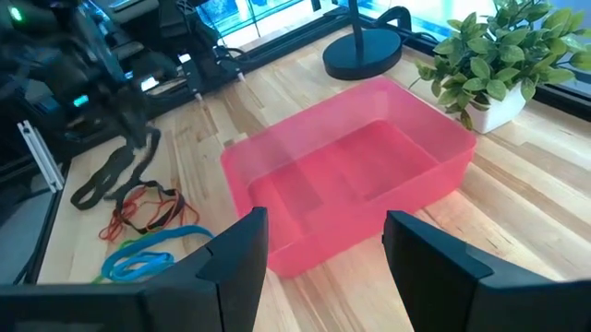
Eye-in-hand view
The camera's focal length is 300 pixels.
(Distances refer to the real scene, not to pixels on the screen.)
distance from the point at <243, 209> to the point at <283, 201> is roughly 7.0 centimetres
Of the point at <399, 67> and the point at <434, 115>, the camera is farther from the point at <399, 67>.
The range from the camera to the point at <243, 209> is 34.3 centimetres.
Between the point at <448, 76> and the point at <174, 277>, the one lying at greater depth is the point at <448, 76>.
The point at <283, 201> has a depth from the camera of 39.9 centimetres.
Measured from the camera, the point at <503, 115> is 36.8 centimetres away.
The segment joining the point at <174, 277> and the point at <434, 115> has a length of 34.8 centimetres.
